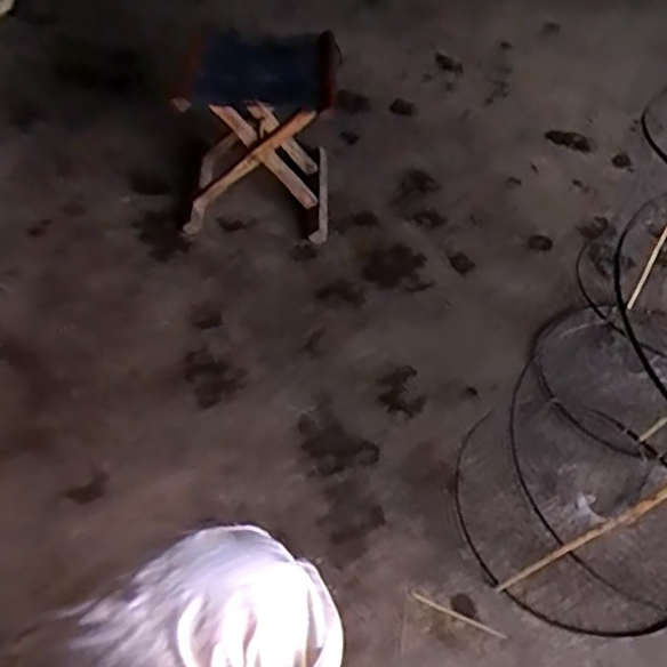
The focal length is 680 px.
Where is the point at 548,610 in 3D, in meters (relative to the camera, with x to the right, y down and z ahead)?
(0.259, 0.333, 0.819)

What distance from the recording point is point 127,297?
1.107 meters

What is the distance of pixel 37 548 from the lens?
0.839 meters

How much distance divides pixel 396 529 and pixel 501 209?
0.776m

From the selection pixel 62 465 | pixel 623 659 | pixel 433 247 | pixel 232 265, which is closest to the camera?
pixel 623 659

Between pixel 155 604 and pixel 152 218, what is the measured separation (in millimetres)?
1022

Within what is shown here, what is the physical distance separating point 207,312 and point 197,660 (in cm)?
80.8

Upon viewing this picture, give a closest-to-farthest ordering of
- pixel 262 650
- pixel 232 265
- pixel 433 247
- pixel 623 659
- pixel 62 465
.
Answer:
pixel 262 650 < pixel 623 659 < pixel 62 465 < pixel 232 265 < pixel 433 247

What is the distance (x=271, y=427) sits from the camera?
979 mm

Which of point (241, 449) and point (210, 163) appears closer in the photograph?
point (241, 449)

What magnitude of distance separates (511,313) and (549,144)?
2.050 ft

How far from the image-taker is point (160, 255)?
1243 millimetres

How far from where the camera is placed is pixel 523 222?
138.5 cm

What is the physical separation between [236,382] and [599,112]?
117.6cm

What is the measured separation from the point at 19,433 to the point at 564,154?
1.291m

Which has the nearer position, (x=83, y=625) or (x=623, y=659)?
(x=83, y=625)

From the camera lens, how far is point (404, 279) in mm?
1227

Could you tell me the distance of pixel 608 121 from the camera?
163.3cm

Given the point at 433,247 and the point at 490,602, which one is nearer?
the point at 490,602

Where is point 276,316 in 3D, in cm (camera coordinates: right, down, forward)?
(-9.3, -2.7, 112.4)

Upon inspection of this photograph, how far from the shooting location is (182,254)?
122.8 cm

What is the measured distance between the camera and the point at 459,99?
1.716 metres

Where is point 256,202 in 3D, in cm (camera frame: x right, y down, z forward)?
(-14.4, -24.5, 127.6)
